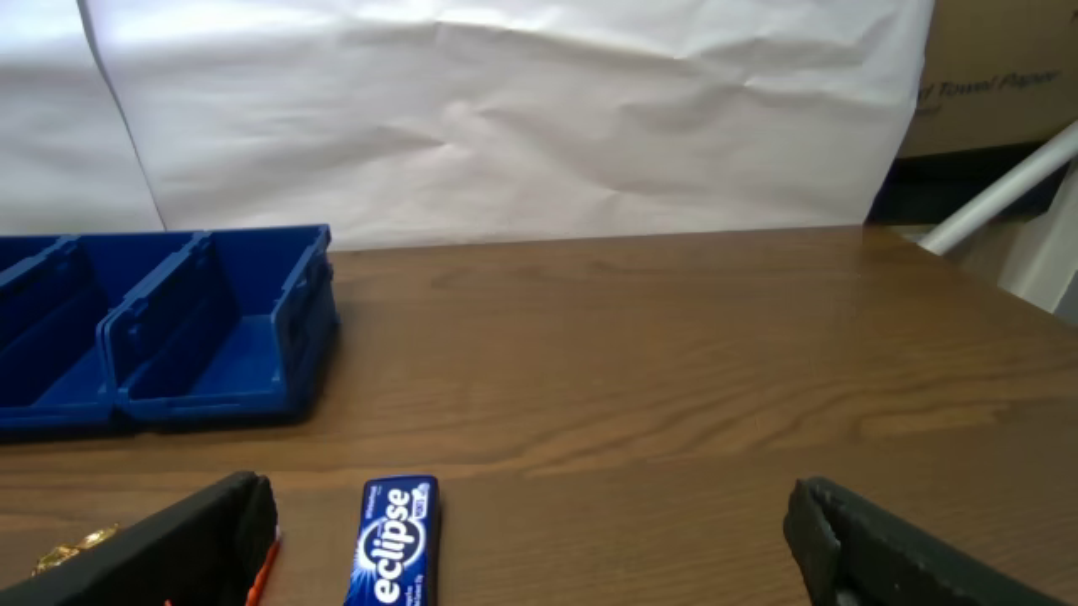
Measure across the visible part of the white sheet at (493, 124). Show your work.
Physical size ≈ 79.6 cm
Endpoints: (132, 124), (907, 124)
Size in the image = 907 - 132 = 775 px
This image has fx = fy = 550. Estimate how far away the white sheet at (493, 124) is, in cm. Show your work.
Distance = focal length · physical size / size in the image = 550 · 79.6 / 775 = 56.5 cm
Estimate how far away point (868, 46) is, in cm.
56.1
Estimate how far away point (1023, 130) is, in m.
0.734
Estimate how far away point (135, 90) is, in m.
0.494
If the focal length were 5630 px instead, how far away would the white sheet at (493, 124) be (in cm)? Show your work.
Distance = focal length · physical size / size in the image = 5630 · 79.6 / 775 = 578.3 cm
